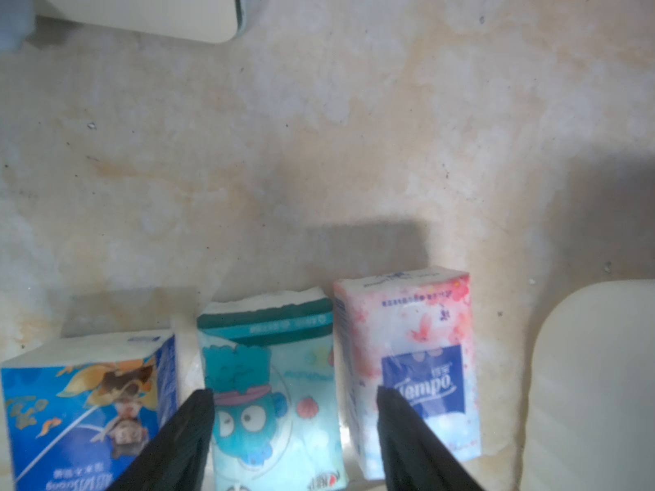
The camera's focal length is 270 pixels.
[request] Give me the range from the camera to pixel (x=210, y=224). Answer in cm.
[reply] about 12 centimeters
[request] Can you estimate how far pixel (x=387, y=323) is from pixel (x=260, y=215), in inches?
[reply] about 3 inches
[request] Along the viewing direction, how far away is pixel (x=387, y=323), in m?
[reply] about 0.11 meters
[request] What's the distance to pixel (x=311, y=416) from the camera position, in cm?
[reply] about 11 centimeters
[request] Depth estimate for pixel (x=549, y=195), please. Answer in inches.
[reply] about 6 inches
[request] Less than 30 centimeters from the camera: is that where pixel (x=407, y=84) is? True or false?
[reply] true
